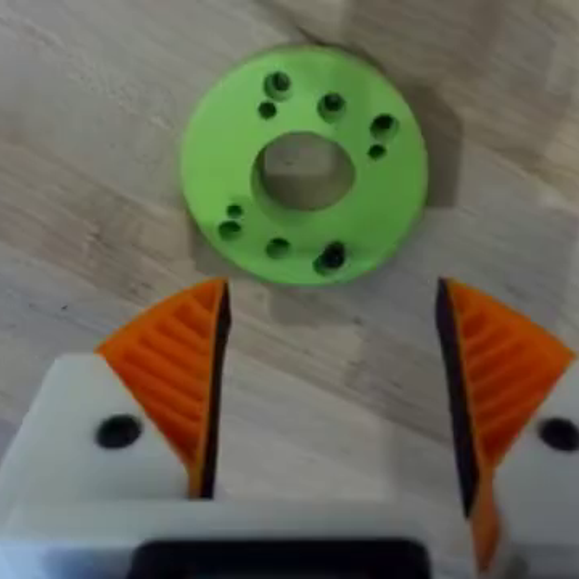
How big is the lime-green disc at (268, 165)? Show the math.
Physical span ≈ 8.7 cm
Edges: (182, 165), (425, 165)
Apparent span = 425 − 182 = 243 px
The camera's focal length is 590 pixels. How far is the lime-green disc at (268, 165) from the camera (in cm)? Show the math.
Distance = focal length × physical span ÷ apparent span = 590 × 8.7 ÷ 243 = 21.1 cm
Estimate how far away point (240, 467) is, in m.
0.32
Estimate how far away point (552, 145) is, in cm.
22.6
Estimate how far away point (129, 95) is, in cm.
21.6
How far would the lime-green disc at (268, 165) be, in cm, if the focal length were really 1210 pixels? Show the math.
Distance = focal length × physical span ÷ apparent span = 1210 × 8.7 ÷ 243 = 43.3 cm
